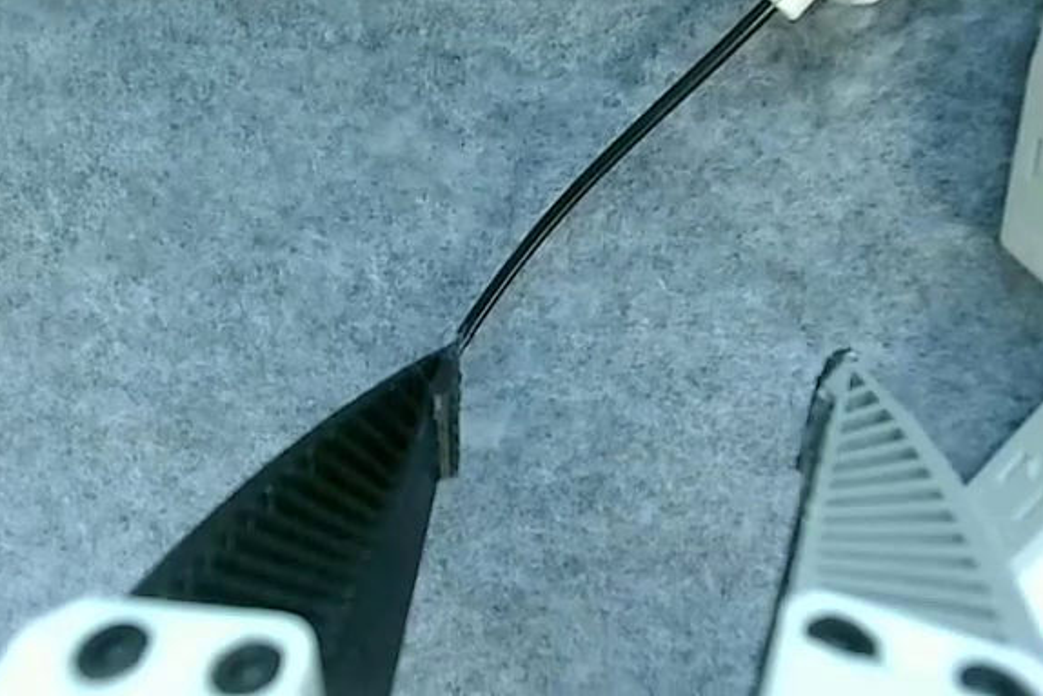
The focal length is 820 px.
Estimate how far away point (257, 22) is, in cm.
19.6
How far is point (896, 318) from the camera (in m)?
0.167
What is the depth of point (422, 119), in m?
0.188
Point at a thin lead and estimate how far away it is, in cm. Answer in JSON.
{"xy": [611, 160], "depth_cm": 17.0}
